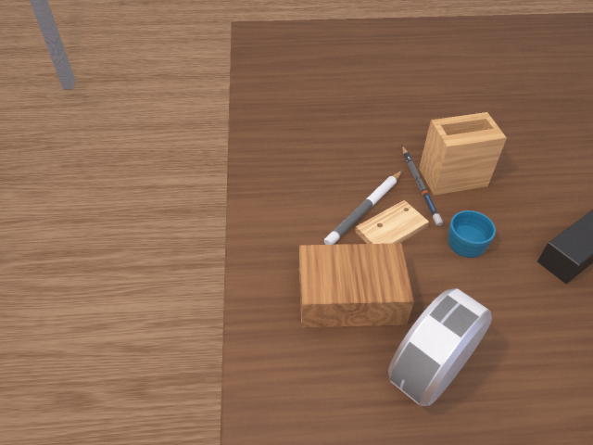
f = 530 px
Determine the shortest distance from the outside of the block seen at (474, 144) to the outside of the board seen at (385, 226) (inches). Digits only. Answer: 1.4
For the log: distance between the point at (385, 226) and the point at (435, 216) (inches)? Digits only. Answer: 2.1
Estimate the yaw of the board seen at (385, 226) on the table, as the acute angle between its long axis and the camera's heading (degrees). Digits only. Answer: 55
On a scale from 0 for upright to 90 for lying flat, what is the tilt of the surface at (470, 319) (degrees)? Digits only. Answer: 81
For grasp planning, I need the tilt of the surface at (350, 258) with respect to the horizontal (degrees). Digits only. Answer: 0
